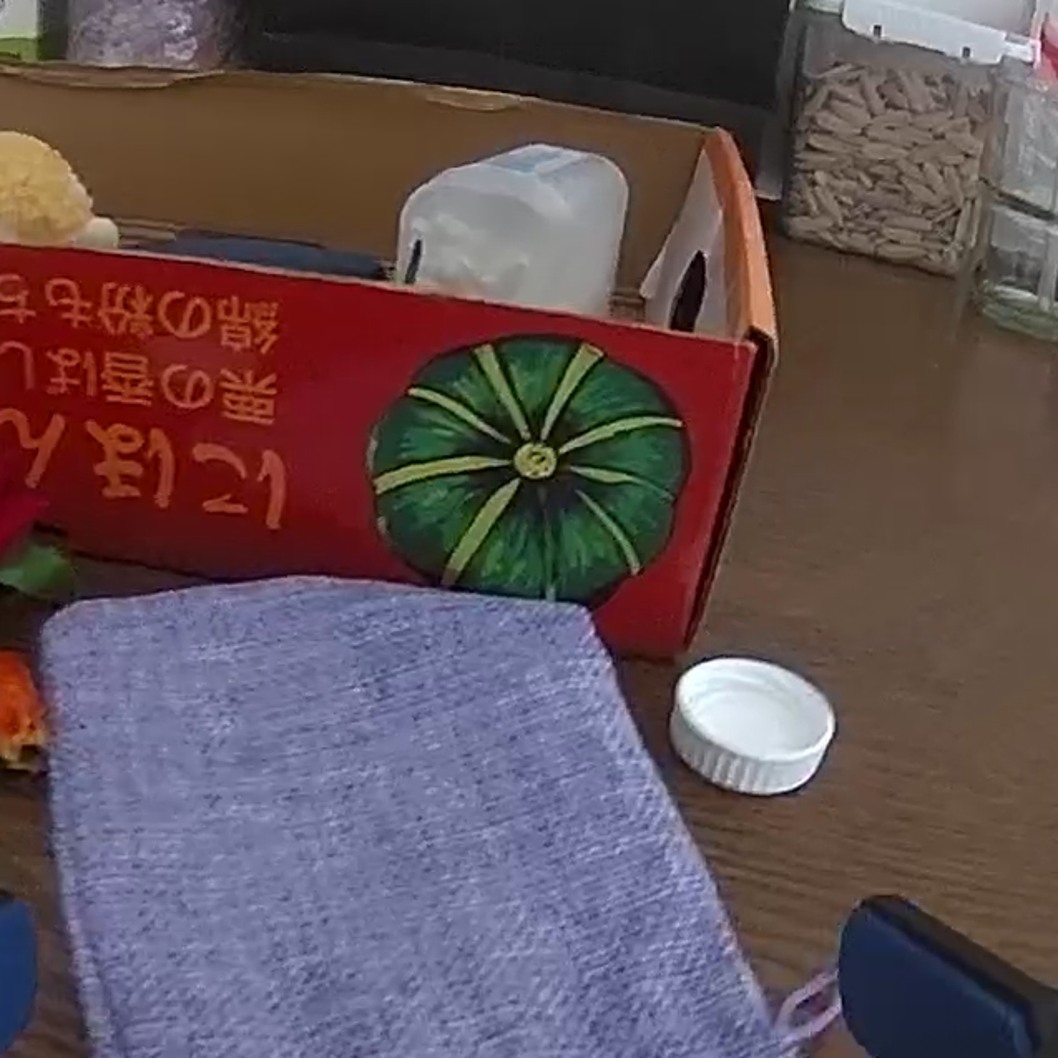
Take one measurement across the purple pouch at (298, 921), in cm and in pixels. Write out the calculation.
Real span ≈ 9.6 cm
Endpoints: (70, 937), (715, 894)
Apparent span = √((715 - 70)² + (937 - 894)²) = 646 px
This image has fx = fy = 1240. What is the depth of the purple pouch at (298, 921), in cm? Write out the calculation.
Distance from the camera = focal length × real span / apparent span = 1240 × 9.6 / 646 = 18.4 cm
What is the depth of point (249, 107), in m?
0.418
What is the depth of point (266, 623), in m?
0.225
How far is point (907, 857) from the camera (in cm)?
20.8
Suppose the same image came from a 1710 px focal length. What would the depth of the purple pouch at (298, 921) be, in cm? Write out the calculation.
Distance from the camera = focal length × real span / apparent span = 1710 × 9.6 / 646 = 25.4 cm
